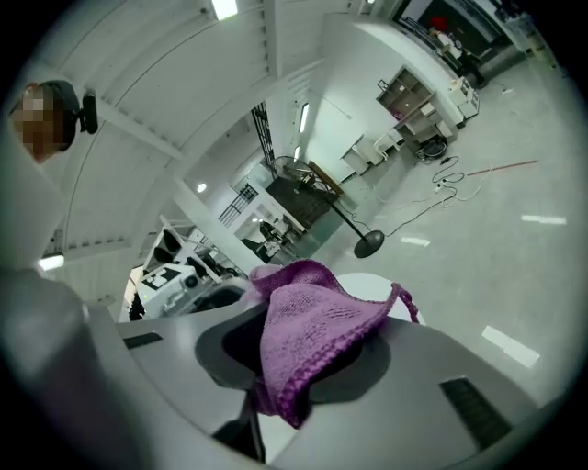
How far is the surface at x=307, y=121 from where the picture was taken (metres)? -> 3.94
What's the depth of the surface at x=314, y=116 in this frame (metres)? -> 3.50
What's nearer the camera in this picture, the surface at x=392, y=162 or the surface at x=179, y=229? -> surface at x=179, y=229
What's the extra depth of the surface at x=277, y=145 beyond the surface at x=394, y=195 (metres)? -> 2.49
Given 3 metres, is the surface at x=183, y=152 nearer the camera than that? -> yes
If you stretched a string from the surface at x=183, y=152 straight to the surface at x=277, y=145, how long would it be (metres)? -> 3.35
